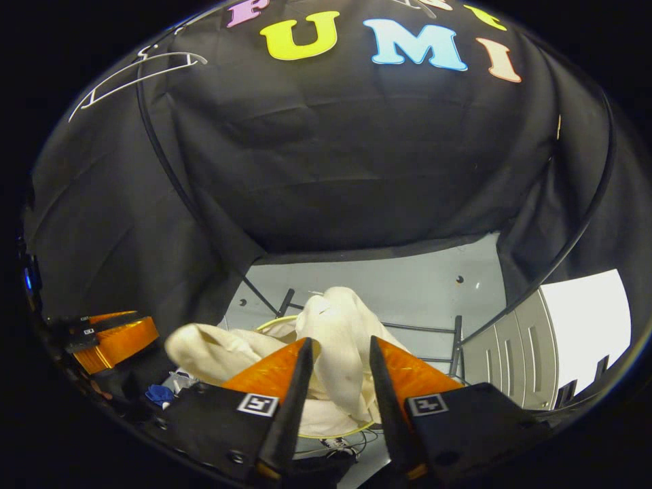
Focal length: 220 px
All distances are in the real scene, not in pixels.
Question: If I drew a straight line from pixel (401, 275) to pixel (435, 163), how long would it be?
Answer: roughly 62.2 cm

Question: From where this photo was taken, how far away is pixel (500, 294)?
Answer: Maybe 77.7 cm.

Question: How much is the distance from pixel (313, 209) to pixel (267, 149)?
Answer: Estimated: 37.5 cm.

